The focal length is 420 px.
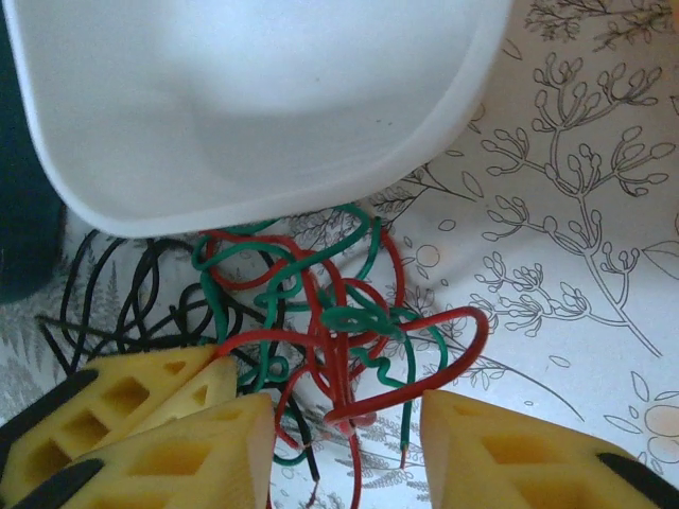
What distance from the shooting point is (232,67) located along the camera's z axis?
0.605 ft

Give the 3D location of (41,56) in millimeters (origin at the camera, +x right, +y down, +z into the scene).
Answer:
(-107, -71, 146)

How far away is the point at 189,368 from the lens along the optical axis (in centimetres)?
12.9

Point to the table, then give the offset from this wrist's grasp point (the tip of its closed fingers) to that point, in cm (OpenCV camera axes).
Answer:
(594,212), offset (8.1, -4.9, 4.1)

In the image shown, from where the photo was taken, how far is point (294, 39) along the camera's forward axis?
0.557 ft

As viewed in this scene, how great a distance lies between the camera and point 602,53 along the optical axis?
0.419ft

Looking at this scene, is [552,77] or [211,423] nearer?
[211,423]

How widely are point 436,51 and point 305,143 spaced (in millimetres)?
62

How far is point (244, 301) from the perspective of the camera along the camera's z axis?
19.8cm

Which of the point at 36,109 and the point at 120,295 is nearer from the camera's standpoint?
the point at 36,109

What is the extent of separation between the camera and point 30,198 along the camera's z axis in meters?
0.22

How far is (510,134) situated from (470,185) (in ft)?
0.07

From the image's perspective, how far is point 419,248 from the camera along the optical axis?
160 millimetres

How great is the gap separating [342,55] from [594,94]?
9.1 cm

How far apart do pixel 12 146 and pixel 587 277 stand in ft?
0.86

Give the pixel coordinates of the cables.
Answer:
[337, 317]

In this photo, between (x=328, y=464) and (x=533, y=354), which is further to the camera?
(x=328, y=464)

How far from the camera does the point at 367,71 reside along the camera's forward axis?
15.9cm

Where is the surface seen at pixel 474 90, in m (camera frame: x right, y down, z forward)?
(0.027, -0.033, 0.084)
